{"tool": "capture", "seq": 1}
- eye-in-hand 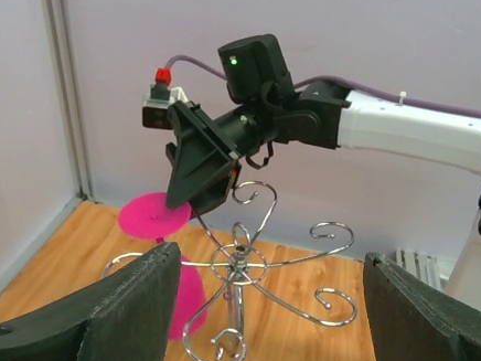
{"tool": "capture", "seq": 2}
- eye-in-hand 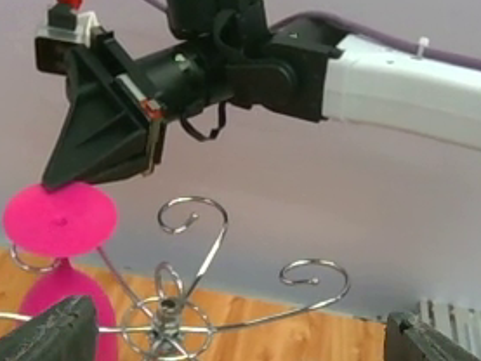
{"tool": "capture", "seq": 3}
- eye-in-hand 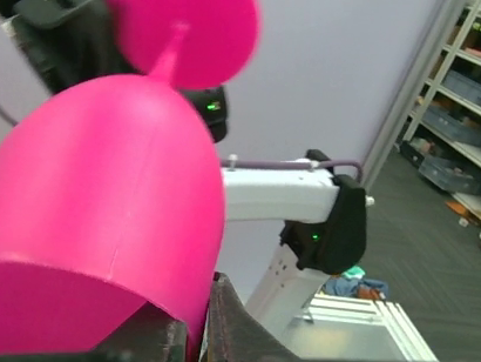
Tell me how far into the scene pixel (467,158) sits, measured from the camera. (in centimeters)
488.2
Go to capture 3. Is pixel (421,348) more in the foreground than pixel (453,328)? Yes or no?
yes
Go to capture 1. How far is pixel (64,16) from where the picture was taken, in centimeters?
81.0
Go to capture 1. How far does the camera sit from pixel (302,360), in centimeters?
69.7
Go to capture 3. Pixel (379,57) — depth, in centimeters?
80.2
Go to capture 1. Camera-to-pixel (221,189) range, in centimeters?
50.5
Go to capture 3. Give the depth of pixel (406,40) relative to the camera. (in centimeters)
79.8
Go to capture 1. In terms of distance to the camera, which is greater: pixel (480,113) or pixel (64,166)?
pixel (64,166)
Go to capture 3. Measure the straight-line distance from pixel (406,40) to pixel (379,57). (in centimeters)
4.9
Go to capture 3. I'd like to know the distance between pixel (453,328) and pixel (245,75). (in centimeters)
254.8
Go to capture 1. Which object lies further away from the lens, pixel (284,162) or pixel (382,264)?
pixel (284,162)
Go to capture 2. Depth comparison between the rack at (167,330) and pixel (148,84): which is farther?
pixel (148,84)
